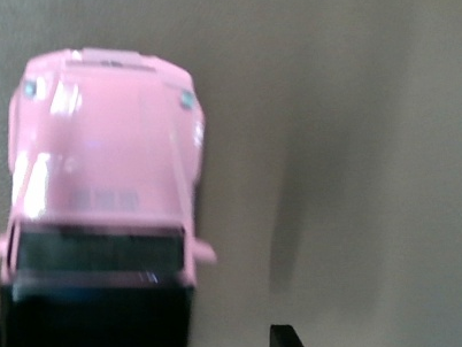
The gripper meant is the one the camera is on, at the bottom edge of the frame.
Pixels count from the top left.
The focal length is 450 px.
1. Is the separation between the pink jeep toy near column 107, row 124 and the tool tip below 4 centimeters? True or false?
false
